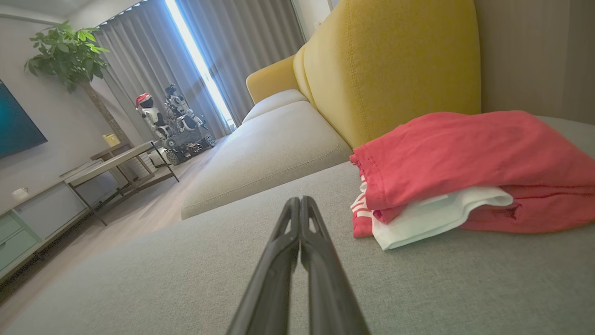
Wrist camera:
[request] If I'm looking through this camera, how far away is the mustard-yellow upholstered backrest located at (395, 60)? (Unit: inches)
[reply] Approximately 19.0 inches
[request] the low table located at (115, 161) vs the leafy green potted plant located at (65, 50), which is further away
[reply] The leafy green potted plant
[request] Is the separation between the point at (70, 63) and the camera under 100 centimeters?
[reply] Nope
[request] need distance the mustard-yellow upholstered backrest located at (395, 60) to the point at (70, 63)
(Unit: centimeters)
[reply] Approximately 359.9 centimeters
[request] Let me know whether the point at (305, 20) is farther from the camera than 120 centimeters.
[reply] Yep
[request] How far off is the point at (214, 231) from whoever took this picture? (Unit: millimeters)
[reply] Approximately 381 millimeters
